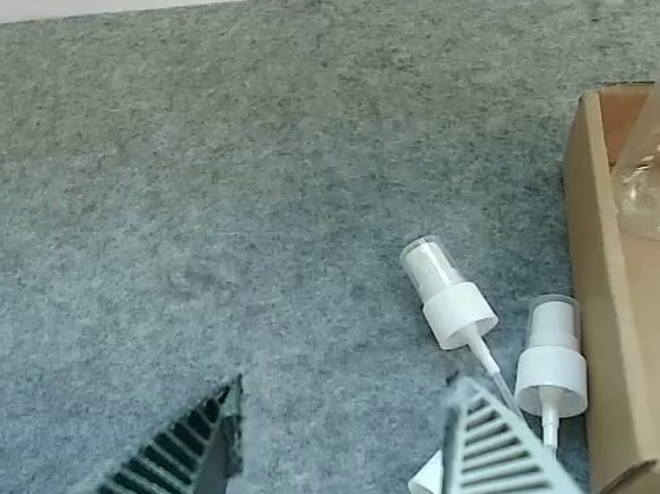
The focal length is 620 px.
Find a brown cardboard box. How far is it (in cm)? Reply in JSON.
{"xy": [630, 386], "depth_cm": 18.0}
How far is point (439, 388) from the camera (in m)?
0.230
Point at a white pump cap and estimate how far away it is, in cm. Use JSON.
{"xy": [551, 375], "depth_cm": 20.6}
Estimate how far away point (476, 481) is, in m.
0.094
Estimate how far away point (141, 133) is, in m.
0.320
